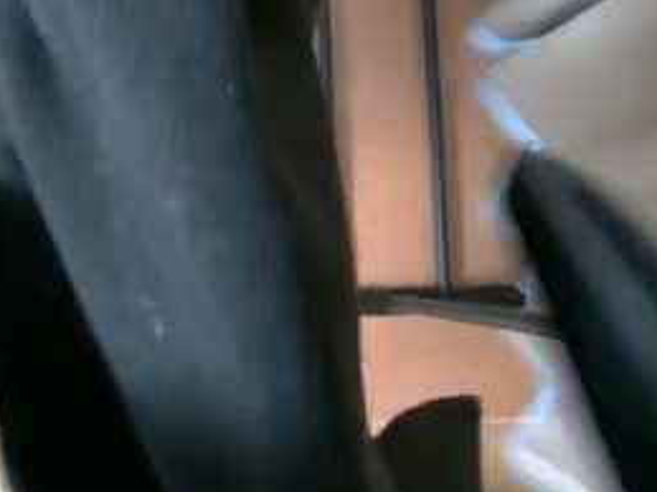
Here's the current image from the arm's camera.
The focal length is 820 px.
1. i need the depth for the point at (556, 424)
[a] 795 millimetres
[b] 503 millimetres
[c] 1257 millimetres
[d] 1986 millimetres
c
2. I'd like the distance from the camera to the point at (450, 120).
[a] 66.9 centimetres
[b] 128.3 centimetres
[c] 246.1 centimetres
b
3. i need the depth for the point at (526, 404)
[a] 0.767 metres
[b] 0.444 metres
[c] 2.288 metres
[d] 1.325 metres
d
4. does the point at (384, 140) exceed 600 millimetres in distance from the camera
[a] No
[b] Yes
b
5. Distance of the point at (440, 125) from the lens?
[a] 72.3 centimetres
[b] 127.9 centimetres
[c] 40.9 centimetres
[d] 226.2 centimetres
b
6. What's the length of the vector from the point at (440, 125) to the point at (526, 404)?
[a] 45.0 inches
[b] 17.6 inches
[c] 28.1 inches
b
